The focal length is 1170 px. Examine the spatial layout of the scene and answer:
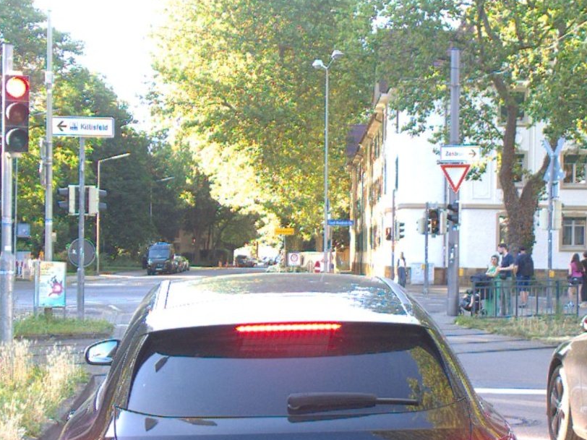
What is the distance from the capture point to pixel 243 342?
4058 mm

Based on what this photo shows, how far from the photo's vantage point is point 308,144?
210ft

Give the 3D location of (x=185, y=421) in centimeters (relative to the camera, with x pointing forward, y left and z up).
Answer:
(382, 36, -63)

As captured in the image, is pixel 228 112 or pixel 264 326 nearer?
pixel 264 326

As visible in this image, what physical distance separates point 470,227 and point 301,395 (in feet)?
182

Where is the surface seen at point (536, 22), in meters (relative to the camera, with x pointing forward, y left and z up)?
(44.21, -9.12, 7.07)

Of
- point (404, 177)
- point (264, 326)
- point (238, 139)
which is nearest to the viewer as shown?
point (264, 326)

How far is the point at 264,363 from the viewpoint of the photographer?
397 cm

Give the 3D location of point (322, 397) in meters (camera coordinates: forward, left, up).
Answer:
(3.71, -0.09, -0.54)

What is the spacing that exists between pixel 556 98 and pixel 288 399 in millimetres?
33877

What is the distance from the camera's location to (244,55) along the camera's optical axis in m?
66.9

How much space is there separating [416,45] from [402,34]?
2.49 feet

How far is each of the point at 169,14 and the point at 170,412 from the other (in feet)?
206

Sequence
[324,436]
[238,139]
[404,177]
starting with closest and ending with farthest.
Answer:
[324,436], [404,177], [238,139]

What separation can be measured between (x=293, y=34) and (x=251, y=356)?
192 ft

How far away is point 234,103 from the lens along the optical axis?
7347 cm

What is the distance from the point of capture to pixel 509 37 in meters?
50.1

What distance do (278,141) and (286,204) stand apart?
4926 mm

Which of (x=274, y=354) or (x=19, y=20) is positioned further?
(x=19, y=20)

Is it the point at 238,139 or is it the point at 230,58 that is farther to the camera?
the point at 238,139

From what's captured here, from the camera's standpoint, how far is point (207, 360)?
161 inches

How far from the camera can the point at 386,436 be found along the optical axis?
3.57 meters

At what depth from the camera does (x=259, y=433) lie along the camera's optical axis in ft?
11.9
